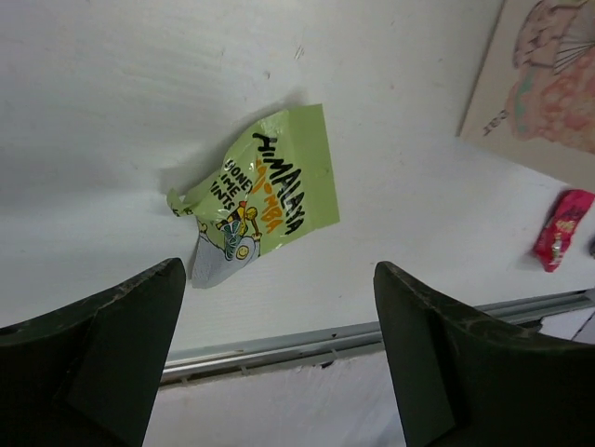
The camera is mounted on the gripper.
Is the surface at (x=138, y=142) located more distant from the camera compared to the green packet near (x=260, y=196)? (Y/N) N.
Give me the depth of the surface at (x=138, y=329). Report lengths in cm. 10.7
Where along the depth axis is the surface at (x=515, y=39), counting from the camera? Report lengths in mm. 215
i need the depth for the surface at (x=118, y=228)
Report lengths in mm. 188
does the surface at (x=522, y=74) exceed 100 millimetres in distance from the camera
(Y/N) Y.
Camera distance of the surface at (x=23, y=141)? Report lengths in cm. 15.0
